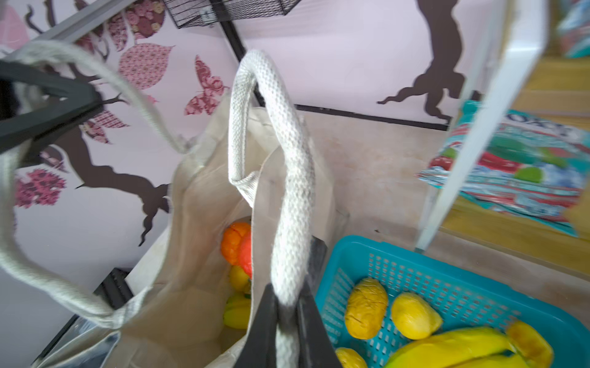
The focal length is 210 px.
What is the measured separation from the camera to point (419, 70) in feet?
1.59

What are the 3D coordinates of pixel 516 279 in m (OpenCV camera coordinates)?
(0.347, 0.148, 0.312)

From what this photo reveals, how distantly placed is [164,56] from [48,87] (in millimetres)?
506

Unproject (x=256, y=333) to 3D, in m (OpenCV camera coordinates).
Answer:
(-0.009, 0.046, 0.065)

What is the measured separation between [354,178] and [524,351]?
0.34 m

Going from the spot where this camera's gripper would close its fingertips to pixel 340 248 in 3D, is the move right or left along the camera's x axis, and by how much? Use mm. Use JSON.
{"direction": "right", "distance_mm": 85}

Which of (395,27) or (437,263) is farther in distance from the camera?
(395,27)

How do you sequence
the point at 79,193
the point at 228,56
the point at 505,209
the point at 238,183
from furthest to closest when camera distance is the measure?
the point at 228,56
the point at 79,193
the point at 505,209
the point at 238,183

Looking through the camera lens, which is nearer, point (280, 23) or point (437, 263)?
point (437, 263)

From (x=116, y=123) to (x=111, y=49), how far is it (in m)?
0.16

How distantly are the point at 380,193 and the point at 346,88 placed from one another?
326mm

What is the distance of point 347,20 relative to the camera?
0.49m

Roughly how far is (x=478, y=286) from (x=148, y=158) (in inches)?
29.39

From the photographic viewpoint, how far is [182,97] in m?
0.63

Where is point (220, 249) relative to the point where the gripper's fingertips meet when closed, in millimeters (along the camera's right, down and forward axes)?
(-114, 73, 268)

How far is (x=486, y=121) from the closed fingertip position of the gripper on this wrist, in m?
0.15

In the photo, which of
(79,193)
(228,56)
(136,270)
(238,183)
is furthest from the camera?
(228,56)

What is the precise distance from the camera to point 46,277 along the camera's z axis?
179 mm

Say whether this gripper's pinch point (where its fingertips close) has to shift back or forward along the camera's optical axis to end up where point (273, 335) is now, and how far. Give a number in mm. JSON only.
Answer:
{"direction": "back", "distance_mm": 27}

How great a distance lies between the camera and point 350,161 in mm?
539

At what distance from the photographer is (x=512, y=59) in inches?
3.99

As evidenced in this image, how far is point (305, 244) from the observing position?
8.4cm

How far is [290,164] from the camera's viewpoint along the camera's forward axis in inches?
3.55

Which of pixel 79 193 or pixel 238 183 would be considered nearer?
pixel 238 183

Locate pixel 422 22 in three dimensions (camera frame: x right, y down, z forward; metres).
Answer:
(0.277, -0.289, 0.419)

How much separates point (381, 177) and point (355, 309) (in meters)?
0.28

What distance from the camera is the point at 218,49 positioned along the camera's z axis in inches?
26.78
